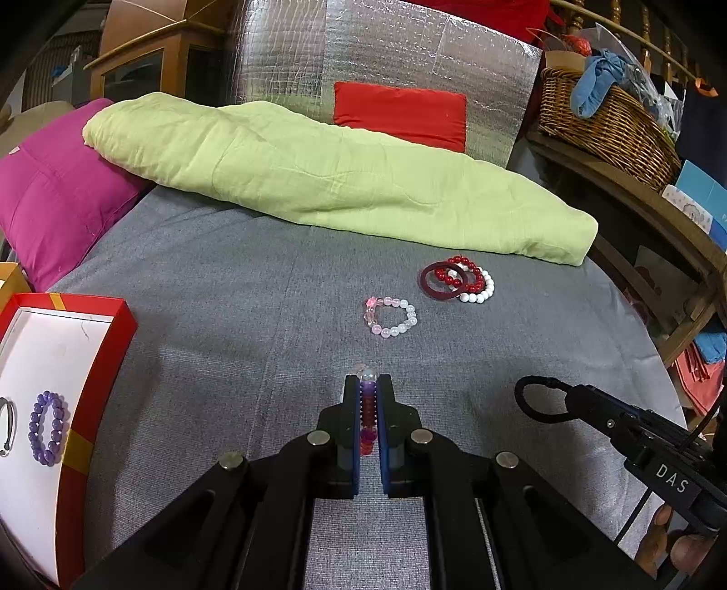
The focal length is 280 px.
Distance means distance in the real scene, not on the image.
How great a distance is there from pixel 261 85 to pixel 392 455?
1.007 metres

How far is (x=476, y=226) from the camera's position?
0.360m

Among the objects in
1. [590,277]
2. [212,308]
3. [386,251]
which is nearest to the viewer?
[212,308]

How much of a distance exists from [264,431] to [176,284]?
0.578 feet

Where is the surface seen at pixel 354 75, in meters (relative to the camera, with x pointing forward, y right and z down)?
(0.628, -0.026, -0.723)

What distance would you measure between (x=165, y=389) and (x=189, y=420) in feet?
0.107

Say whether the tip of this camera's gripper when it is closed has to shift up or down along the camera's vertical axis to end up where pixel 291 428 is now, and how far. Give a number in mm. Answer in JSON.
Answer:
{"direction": "down", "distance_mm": 39}

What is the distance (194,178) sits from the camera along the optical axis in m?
0.273

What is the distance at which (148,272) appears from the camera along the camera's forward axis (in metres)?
0.232

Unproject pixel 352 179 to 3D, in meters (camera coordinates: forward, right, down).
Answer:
(0.315, -0.013, -0.161)

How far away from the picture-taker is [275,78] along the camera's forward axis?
0.620 metres

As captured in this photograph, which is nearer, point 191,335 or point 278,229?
point 191,335

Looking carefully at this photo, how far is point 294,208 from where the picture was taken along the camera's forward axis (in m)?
0.323

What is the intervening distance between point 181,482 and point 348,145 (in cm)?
40.4

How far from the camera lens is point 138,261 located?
24.1 cm

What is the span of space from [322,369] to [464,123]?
0.858 metres

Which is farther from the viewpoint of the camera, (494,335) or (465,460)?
(494,335)

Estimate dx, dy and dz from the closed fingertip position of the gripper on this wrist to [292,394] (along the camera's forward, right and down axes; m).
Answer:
(0.047, -0.047, 0.021)

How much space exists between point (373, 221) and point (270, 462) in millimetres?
320

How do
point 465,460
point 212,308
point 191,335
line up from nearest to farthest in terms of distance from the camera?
point 465,460, point 191,335, point 212,308

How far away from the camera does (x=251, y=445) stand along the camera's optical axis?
0.480ft

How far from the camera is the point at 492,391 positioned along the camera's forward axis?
0.199 m

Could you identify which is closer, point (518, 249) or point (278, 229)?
point (278, 229)

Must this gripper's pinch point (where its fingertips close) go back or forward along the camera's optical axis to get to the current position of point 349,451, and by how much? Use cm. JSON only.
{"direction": "back", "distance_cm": 5.6}

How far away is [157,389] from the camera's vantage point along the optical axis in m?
0.154

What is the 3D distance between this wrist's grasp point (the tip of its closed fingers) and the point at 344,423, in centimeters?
4.4

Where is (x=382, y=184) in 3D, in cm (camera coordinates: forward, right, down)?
(32.6, 2.5, -15.9)
